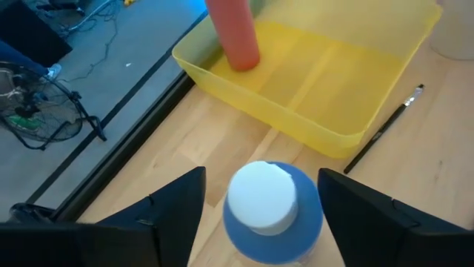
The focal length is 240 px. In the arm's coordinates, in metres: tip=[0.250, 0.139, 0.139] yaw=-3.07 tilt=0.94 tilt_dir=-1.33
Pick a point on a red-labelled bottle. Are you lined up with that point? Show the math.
Red-labelled bottle: at (244, 37)
Going straight down, the gripper lands at: (261, 177)
Offset right in the picture ≈ -0.024 m
Offset up in the picture ≈ 0.231 m
Picture right, in the arm's axes = (cos(yaw), sin(yaw)) = (cos(-3.07), sin(-3.07)) = (-0.997, -0.072)
Picture up, in the arm's axes = (-sin(yaw), cos(yaw)) = (0.072, -0.997)
Move = offset right × picture right + offset up × picture up = -0.024 × (-0.997, -0.072) + 0.231 × (0.072, -0.997) = (0.041, -0.229) m
Goal = tip + move = (0.250, 0.139) + (0.041, -0.229) = (0.291, -0.090) m
Length of the move = √(0.041² + (-0.229)²) = 0.233 m
Lined up (within 0.02 m)? 0.233 ≥ 0.02, so no
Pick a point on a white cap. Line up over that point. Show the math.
White cap: at (262, 202)
Going straight down, the gripper lands at: (261, 177)
Offset right in the picture ≈ 0.001 m
Offset up in the picture ≈ -0.015 m
Picture right, in the arm's axes = (cos(yaw), sin(yaw)) = (cos(-3.07), sin(-3.07)) = (-0.997, -0.072)
Picture up, in the arm's axes = (-sin(yaw), cos(yaw)) = (0.072, -0.997)
Move = offset right × picture right + offset up × picture up = 0.001 × (-0.997, -0.072) + (-0.015) × (0.072, -0.997) = (-0.002, 0.015) m
Goal = tip + move = (0.250, 0.139) + (-0.002, 0.015) = (0.248, 0.154) m
Length of the move = √((-0.002)² + 0.015²) = 0.015 m
Lined up already (within 0.02 m)? 0.015 < 0.02, so yes
